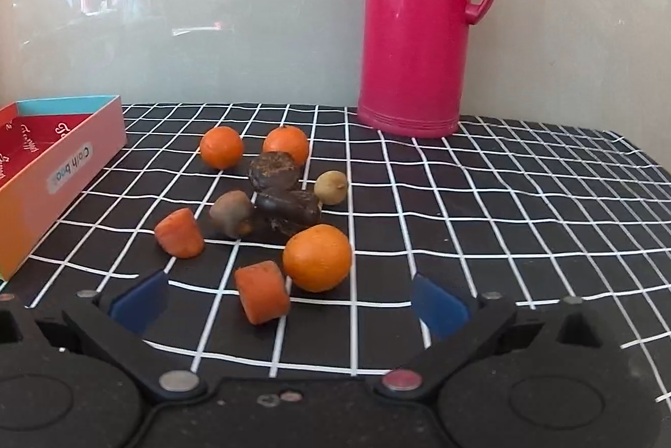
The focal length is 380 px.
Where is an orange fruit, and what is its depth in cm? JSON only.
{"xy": [319, 254], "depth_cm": 19.7}
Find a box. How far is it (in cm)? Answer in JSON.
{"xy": [65, 146], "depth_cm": 27.3}
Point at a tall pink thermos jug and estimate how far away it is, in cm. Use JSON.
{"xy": [420, 13], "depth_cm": 36.5}
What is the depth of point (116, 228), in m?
0.262
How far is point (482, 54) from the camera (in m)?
0.477
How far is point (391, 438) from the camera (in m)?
0.043
